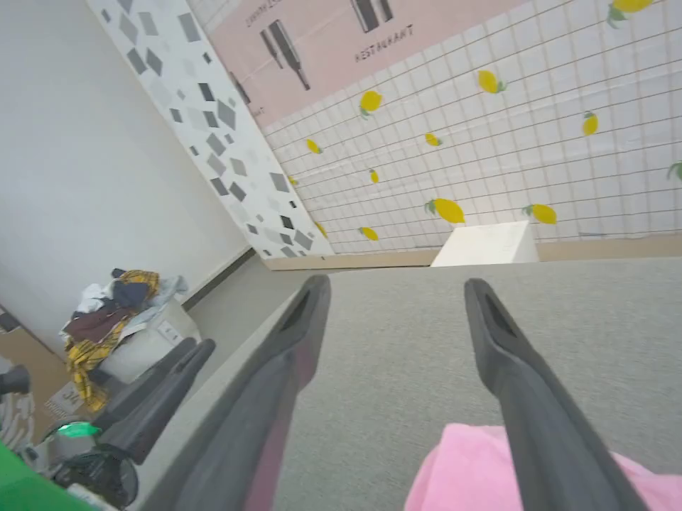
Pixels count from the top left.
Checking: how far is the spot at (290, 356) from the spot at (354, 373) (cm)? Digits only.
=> 33.1
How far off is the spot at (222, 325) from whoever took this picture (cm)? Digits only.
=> 166.7
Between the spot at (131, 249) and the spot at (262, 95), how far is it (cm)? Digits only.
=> 115.3
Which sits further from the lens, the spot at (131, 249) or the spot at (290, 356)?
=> spot at (131, 249)
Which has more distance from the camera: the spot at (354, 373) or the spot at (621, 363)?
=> spot at (354, 373)
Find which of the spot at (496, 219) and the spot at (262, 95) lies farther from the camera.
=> spot at (262, 95)
